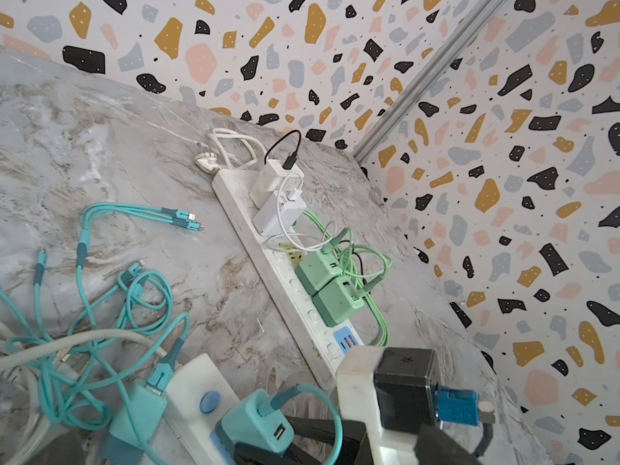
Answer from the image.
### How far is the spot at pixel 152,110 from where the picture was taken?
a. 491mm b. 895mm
a

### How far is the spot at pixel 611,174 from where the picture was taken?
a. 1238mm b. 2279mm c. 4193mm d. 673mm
d

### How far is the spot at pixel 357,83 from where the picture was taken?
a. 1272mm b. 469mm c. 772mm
c

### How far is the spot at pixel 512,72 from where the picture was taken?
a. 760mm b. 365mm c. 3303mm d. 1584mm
a

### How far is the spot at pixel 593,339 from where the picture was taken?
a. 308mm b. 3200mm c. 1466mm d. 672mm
d

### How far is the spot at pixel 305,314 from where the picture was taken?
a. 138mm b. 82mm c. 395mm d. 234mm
c

